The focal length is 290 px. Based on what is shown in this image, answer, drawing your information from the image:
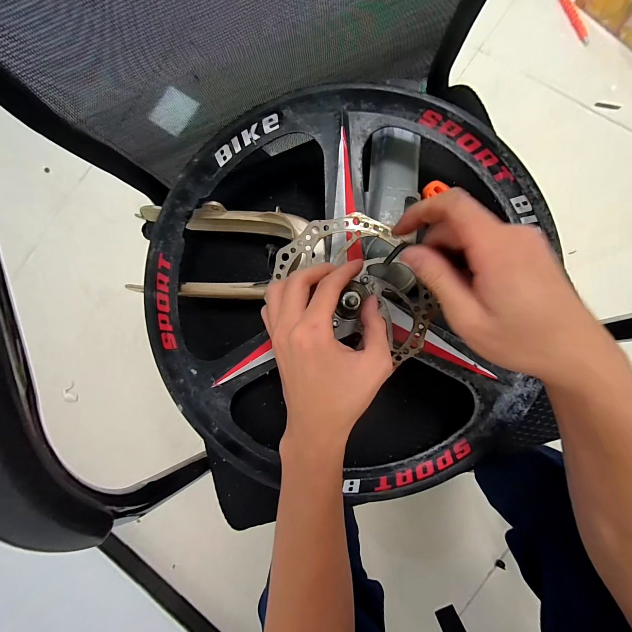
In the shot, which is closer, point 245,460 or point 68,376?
point 245,460

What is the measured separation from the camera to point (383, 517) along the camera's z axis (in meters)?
0.77

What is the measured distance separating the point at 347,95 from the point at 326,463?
1.076 feet

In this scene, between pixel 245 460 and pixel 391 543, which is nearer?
pixel 245 460

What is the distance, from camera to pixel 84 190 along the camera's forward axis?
1.03 m

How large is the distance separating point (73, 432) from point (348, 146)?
107.1 cm

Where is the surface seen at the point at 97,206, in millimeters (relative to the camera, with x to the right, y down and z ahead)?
(-817, -412, 1075)

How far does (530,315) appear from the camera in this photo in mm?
158

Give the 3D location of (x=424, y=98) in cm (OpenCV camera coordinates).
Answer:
(10.3, -20.6, 27.1)

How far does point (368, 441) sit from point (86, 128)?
438mm

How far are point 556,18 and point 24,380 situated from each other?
1.35m

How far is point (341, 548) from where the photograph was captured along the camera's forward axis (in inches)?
8.76

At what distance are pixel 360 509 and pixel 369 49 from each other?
92.7cm

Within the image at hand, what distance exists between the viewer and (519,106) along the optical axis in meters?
0.77

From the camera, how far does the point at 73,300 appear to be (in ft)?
2.92

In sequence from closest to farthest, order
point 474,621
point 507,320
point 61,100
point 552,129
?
point 507,320 → point 61,100 → point 474,621 → point 552,129

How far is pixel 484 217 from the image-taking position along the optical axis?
159 millimetres

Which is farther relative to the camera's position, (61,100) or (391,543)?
(391,543)

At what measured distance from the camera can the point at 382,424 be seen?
0.34 m

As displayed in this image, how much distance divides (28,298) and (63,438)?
1.320 ft

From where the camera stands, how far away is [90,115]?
278 millimetres

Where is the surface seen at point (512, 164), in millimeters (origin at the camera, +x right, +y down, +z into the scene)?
(186, -143, 272)

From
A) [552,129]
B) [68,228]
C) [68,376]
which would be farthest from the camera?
[68,228]
